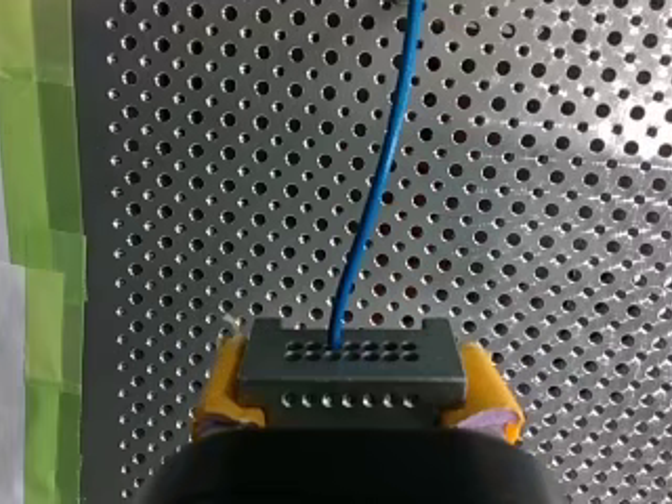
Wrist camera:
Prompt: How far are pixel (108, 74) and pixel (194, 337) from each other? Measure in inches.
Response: 6.8 inches or so.

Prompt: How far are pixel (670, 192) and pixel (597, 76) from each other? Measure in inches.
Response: 3.3 inches or so.

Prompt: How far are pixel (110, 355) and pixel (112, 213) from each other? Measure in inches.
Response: 3.9 inches or so.

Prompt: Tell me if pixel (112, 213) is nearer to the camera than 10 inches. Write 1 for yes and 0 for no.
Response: 0

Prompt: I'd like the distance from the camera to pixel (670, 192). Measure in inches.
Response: It's 14.9 inches away.

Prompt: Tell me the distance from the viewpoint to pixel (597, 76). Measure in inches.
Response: 14.4 inches from the camera.

